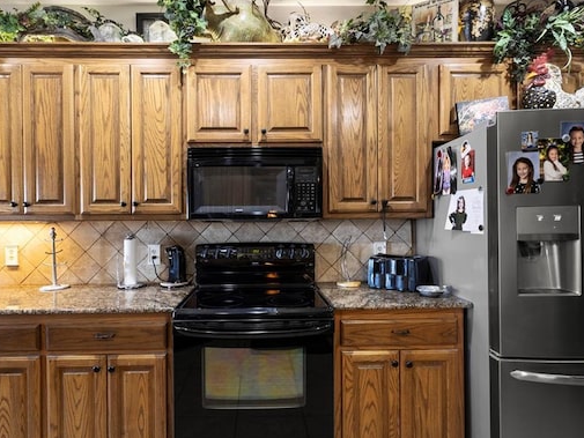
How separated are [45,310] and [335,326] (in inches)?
54.7

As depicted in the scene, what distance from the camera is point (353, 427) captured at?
1941mm

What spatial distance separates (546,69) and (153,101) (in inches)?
81.6

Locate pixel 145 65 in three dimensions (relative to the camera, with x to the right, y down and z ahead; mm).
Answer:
(-826, -861, 2227)

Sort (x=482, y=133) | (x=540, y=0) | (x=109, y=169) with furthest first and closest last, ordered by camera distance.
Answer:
(x=540, y=0), (x=109, y=169), (x=482, y=133)

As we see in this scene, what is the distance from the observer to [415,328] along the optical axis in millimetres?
1988

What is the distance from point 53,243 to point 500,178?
241cm

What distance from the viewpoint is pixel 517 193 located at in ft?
5.72

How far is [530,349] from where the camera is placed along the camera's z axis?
1.74m

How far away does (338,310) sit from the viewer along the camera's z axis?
77.5 inches

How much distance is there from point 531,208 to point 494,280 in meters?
0.33

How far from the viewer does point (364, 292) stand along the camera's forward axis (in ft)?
7.47

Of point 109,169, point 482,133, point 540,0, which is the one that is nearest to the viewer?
point 482,133

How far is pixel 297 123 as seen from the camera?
2287 mm

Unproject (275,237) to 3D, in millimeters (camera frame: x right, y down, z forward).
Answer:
(-109, 120, 2594)

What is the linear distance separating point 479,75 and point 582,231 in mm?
1080

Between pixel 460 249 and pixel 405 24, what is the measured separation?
4.11 feet

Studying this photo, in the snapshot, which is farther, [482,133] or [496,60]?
[496,60]

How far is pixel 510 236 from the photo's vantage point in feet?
5.72

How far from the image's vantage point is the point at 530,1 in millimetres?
2645

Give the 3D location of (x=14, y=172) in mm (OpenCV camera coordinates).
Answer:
(-1556, -259, 2166)

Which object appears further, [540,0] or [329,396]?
[540,0]

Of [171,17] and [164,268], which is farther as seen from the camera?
[164,268]
